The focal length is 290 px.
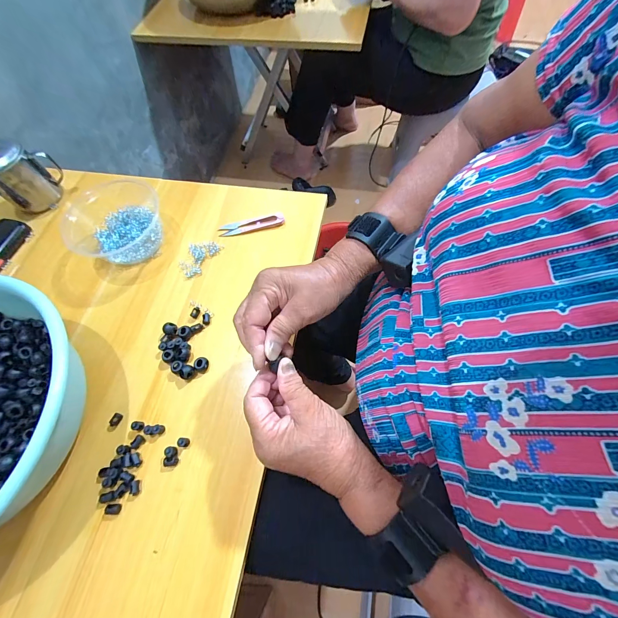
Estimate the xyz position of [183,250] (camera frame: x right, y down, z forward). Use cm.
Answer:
(-19.1, -8.9, 44.8)

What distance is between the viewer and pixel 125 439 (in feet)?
1.113

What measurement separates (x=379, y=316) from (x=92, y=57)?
0.865 meters

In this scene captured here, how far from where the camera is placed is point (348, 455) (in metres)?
0.237

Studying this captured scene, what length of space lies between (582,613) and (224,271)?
1.419 feet

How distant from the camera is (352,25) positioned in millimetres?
777

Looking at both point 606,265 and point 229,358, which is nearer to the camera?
point 606,265

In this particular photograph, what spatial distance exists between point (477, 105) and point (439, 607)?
403 millimetres

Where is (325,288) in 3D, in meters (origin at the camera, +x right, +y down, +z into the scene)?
(0.016, -0.019, 0.276)

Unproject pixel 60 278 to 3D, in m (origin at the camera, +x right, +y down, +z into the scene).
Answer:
(-0.376, -0.046, 0.445)

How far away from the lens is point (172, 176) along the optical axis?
3.216ft

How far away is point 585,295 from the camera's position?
0.139 m

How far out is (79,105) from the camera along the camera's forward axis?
0.623 metres

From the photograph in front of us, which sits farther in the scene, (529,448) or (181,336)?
(181,336)

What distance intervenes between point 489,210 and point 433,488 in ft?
0.582

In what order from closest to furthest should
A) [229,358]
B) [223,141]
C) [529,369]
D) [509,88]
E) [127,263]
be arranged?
[529,369]
[509,88]
[229,358]
[127,263]
[223,141]

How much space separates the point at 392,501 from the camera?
8.72 inches

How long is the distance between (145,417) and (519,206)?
40.8cm

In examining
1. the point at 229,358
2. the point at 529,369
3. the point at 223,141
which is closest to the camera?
the point at 529,369

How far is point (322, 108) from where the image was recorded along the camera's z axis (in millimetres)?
1148

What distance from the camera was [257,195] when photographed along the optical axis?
491 millimetres

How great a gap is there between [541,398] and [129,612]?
394 millimetres
